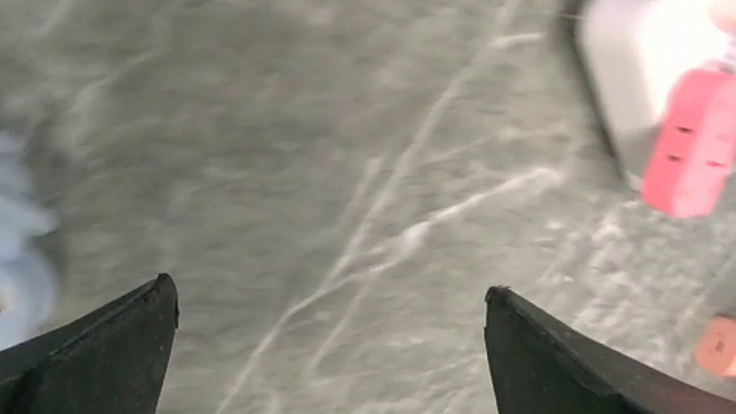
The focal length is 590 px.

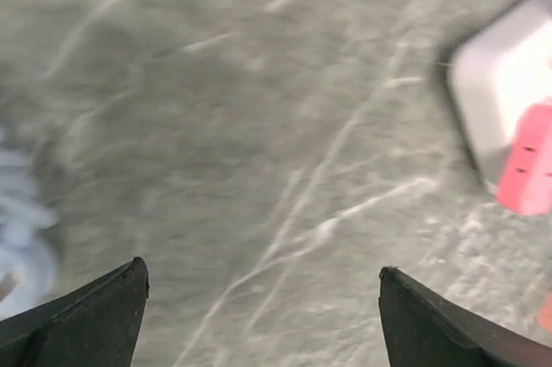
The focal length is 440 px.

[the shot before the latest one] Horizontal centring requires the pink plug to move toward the left.
